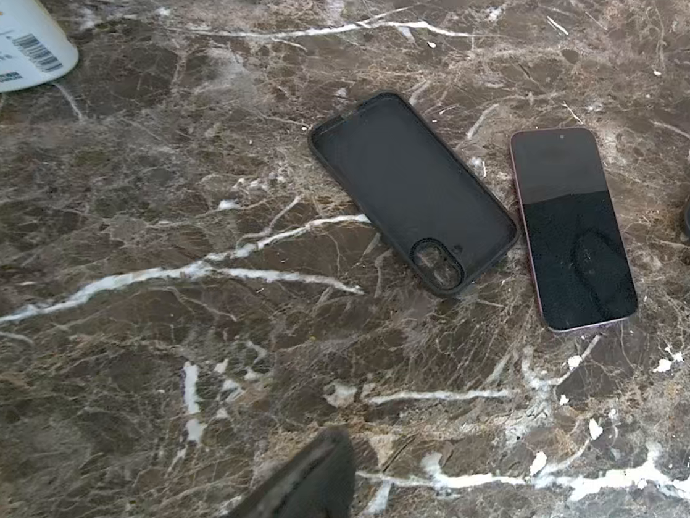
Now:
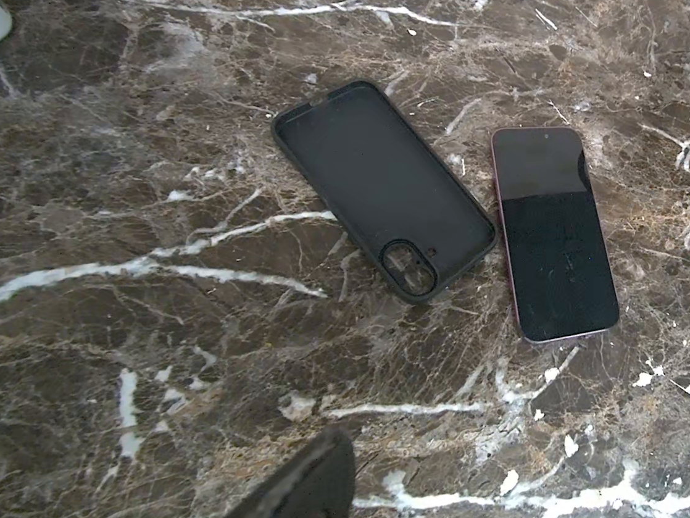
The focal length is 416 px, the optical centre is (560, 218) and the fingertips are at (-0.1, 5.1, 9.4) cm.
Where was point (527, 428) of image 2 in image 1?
[554, 412]
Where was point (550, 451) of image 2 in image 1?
[575, 433]
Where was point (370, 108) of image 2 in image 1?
[396, 118]
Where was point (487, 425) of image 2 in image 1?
[515, 410]
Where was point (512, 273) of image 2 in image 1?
[534, 267]
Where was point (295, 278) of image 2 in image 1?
[334, 277]
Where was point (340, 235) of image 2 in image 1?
[373, 236]
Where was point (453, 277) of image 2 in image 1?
[478, 272]
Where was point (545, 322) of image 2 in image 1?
[567, 312]
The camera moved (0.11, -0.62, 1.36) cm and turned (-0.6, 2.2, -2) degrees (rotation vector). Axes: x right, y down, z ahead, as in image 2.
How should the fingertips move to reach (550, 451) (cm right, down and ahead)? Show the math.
Match in image 1: (575, 433)
Lens distortion: small
With the camera's turn undone = (575, 433) rotated by (0.6, -2.2, 2) degrees = (552, 428)
Disparity in y = 428 - 451 = -23 px
Pixels from centre = 428 - 218 = 210 px
Depth = (focal length * move down - pixels from centre * move ahead) / disparity = (416 * (-0.62) - 210 * 1.36) / (-23) = (-257.92 - 285.6) / (-23) = -543.52 / (-23) = 23.6 cm
Right of the camera ≈ -0.6 cm
Down from the camera ≈ 12.3 cm
From the fingertips = (right, down, depth) - fingertips = (-0.6, 12.3, 23.6) - (-0.1, 5.1, 9.4) = (-0.5, 7.2, 14.2) cm
Would closing now pinch that exact spot? no
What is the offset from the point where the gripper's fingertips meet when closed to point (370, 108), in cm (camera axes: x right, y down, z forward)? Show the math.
Match in image 1: (396, 118)
Lens distortion: small, but non-square pixels can throw off triangulation
Depth ≈ 29.1 cm
Right of the camera ≈ -13.3 cm
Down from the camera ≈ -7.2 cm
From the fingertips = (right, down, depth) - fingertips = (-13.3, -7.2, 29.1) - (-0.1, 5.1, 9.4) = (-13.2, -12.3, 19.7) cm
Would closing now pinch that exact spot? no
